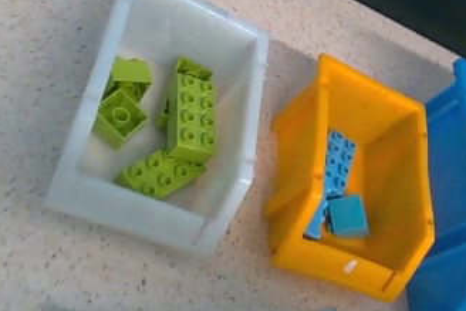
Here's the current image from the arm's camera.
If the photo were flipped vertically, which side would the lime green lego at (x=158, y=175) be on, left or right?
left
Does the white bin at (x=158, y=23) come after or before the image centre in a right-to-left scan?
after
